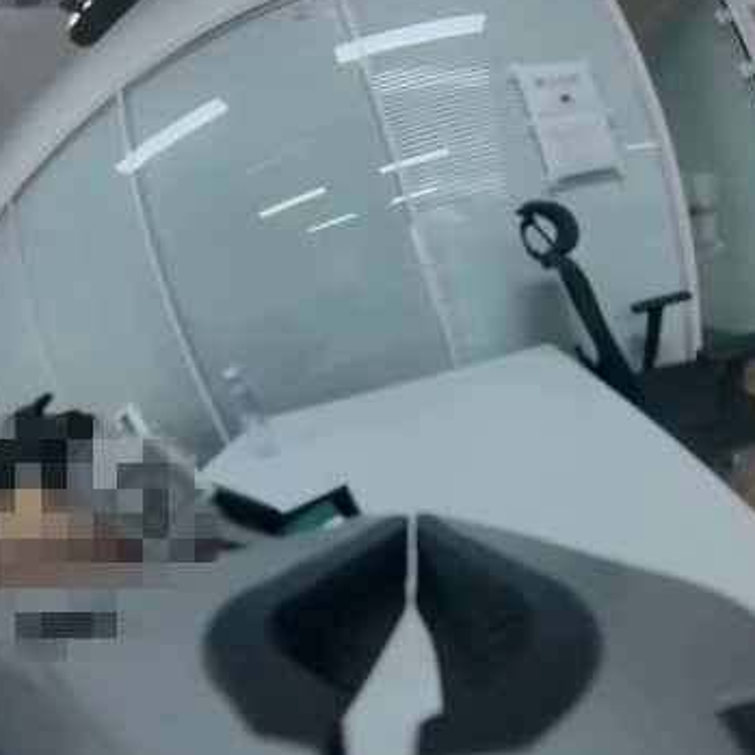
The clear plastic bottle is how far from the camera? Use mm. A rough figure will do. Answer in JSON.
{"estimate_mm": 715}

